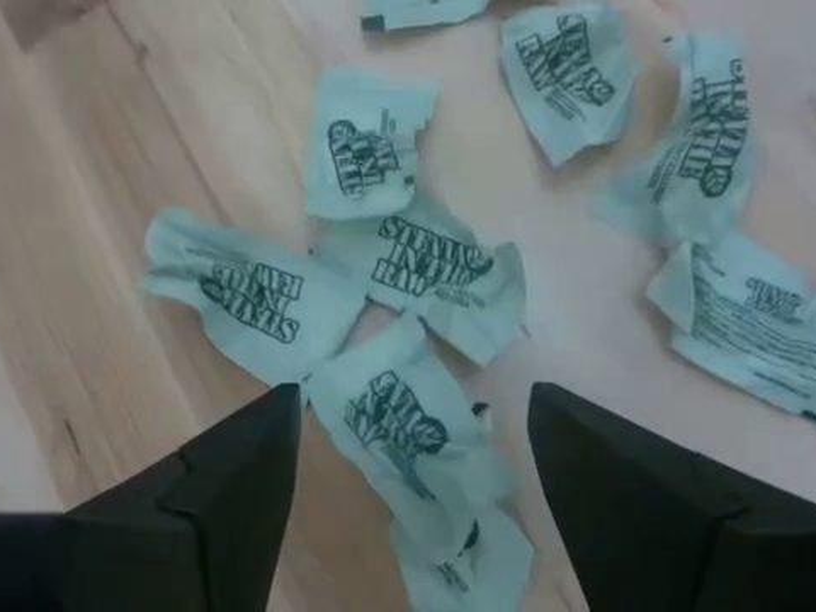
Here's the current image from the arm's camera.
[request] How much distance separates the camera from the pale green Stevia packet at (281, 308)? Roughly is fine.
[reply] 6 inches
